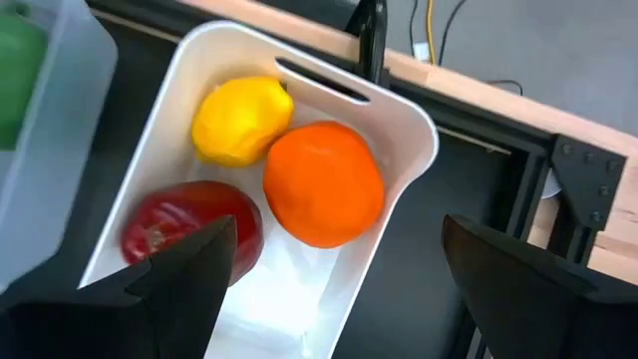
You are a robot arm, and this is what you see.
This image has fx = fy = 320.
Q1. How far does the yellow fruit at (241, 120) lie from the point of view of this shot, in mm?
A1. 185 mm.

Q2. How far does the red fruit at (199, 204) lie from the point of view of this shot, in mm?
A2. 162 mm.

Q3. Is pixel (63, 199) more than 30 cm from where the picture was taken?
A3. Nope.

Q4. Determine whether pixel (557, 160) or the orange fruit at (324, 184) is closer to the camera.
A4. The orange fruit at (324, 184).

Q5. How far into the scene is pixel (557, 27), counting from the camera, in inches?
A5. 46 in.

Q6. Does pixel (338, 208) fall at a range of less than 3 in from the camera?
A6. Nope.

